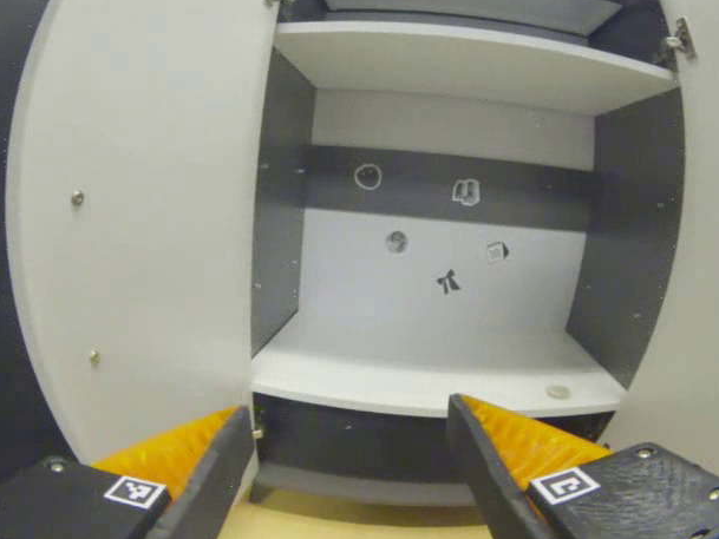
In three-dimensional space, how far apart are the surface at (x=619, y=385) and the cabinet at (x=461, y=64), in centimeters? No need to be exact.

Around 54 centimeters, point to point.

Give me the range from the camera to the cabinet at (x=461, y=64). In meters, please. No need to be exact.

Around 0.40 meters.

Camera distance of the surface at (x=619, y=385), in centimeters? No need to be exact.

I'd say 42 centimeters.

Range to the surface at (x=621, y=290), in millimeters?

I'd say 462 millimeters.

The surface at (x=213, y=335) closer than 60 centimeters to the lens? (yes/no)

Yes.

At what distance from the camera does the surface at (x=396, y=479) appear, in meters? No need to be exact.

0.49 meters or so.

